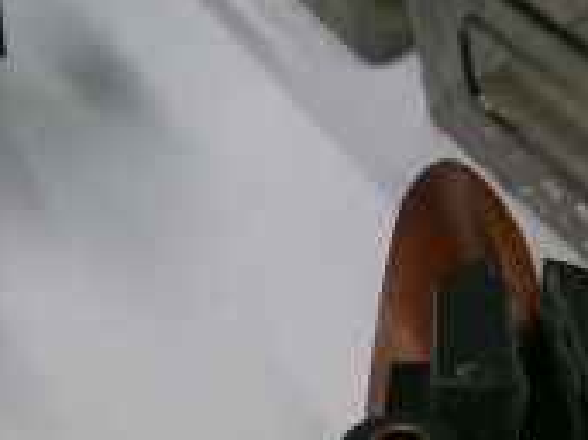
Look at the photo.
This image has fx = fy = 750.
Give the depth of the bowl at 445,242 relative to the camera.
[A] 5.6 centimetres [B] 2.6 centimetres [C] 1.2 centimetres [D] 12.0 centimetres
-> [D] 12.0 centimetres
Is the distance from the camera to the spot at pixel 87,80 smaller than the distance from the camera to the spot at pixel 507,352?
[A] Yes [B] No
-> [B] No
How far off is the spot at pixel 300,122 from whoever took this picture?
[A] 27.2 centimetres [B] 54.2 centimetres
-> [A] 27.2 centimetres
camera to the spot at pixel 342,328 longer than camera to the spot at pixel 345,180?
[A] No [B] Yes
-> [A] No
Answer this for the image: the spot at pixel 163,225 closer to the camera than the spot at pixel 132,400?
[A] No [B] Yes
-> [A] No
